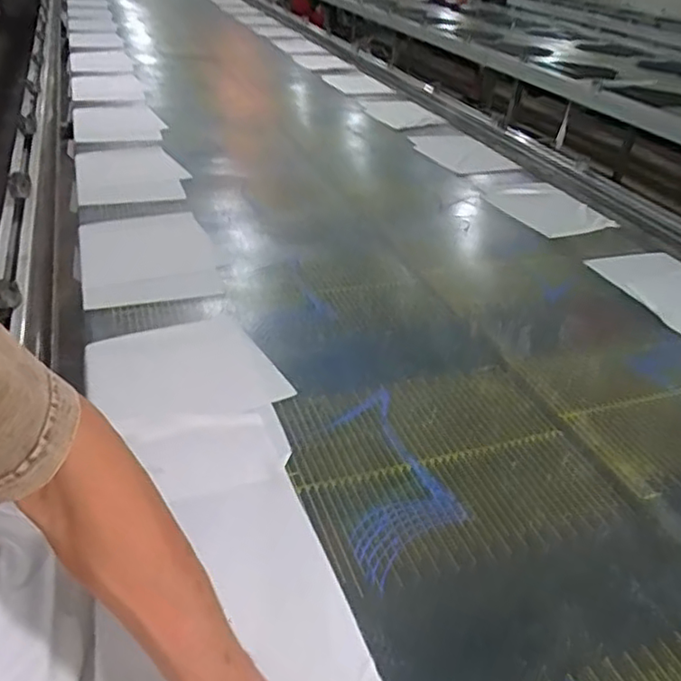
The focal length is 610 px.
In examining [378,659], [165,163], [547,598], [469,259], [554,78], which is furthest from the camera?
[554,78]

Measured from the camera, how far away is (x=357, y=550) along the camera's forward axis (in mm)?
588

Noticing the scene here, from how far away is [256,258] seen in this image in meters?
1.036

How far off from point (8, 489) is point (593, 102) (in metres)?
2.321

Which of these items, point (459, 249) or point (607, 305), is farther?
point (459, 249)

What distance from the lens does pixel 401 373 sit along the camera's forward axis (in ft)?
2.718

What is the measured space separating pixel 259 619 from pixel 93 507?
0.221 meters

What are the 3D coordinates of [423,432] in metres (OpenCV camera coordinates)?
(0.099, 0.110, 0.734)

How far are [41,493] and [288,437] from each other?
1.159 feet

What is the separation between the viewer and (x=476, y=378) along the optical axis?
82.9 centimetres

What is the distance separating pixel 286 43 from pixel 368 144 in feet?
4.123

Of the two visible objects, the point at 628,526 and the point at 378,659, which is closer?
the point at 378,659

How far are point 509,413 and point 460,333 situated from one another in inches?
7.33

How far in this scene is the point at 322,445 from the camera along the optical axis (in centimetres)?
69.6

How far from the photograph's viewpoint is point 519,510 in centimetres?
64.2

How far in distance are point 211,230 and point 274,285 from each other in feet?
0.714

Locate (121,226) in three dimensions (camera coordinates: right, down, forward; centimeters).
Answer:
(-38.6, -20.1, 107.8)

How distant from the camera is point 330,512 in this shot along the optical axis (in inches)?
24.52

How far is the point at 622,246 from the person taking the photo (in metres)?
1.169

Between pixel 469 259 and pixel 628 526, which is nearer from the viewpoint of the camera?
pixel 628 526

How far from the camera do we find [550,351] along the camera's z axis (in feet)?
2.998

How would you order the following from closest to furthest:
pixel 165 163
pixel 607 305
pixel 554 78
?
pixel 607 305
pixel 165 163
pixel 554 78

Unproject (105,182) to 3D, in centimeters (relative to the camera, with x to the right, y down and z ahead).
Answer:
(-47.3, -31.7, 122.9)
